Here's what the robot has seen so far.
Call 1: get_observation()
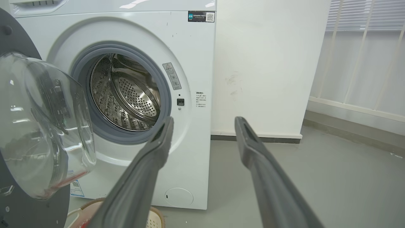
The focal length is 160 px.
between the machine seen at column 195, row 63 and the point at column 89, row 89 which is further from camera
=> the point at column 89, row 89
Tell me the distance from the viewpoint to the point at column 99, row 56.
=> 502 millimetres
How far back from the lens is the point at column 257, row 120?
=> 1108 millimetres
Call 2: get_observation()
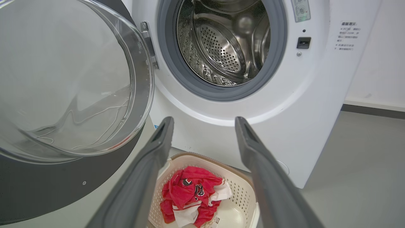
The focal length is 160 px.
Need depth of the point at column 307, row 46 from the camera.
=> 310 millimetres
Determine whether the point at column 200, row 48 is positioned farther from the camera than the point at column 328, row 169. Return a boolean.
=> true
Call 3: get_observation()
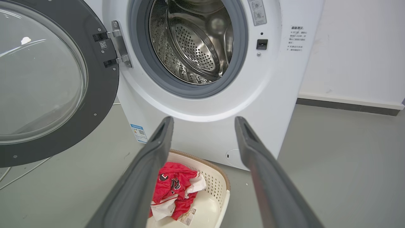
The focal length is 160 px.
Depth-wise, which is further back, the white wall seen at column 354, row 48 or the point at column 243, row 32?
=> the white wall seen at column 354, row 48
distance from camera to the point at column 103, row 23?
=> 453 millimetres
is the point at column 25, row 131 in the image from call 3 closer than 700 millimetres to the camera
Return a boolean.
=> true
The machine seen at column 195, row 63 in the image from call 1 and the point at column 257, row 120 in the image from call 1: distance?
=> 817 millimetres
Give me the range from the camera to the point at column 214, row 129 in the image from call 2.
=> 538 millimetres
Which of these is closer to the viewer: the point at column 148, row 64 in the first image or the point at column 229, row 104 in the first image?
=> the point at column 148, row 64 in the first image
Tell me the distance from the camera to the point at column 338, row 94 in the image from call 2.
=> 314 millimetres
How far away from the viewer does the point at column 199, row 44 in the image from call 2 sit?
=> 824 millimetres
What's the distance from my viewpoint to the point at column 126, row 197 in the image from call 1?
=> 61 millimetres
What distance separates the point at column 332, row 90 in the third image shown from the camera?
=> 858 millimetres
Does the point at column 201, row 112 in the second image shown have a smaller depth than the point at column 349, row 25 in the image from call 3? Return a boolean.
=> true
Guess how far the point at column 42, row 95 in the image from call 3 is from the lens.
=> 374 millimetres
